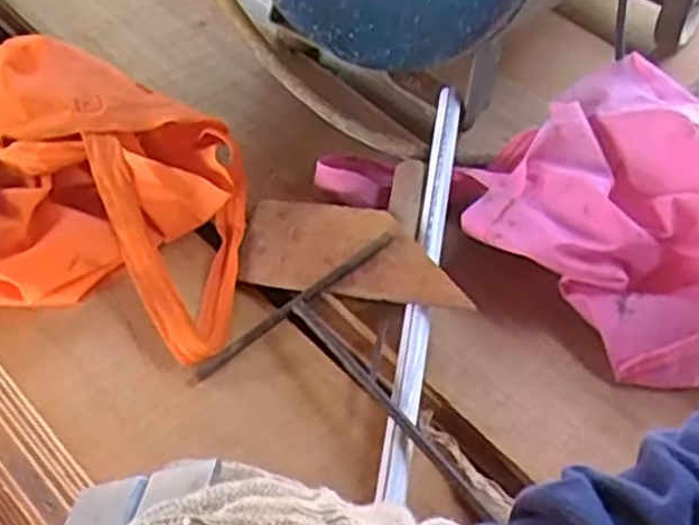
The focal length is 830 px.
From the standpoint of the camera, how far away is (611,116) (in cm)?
71.4

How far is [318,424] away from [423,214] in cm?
19.9

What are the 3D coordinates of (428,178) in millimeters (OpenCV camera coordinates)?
(68, -72, 714)

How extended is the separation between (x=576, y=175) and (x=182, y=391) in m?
0.350

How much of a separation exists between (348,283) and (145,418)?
0.180m

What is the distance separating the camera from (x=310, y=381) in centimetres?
62.3

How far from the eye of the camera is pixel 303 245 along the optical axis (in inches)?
26.59

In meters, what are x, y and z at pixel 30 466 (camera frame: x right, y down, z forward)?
(-0.242, 0.155, 0.636)

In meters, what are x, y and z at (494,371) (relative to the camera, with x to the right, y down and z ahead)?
(0.108, 0.081, 0.622)

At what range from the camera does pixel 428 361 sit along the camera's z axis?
0.624 meters

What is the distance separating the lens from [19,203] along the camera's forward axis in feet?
2.102

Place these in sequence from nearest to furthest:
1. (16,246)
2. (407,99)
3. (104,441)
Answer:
(104,441)
(16,246)
(407,99)

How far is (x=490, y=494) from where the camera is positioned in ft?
1.823

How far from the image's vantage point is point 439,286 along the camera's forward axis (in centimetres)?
62.7

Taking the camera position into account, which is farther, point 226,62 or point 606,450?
point 226,62

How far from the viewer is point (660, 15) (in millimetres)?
1051

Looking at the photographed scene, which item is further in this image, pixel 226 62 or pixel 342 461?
pixel 226 62

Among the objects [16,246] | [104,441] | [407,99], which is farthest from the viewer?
[407,99]

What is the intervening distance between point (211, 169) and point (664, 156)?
371 mm

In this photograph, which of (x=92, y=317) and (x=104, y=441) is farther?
(x=92, y=317)

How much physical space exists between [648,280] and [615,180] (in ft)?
0.304

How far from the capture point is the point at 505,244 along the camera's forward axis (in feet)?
2.138

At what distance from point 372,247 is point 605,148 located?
0.226 m
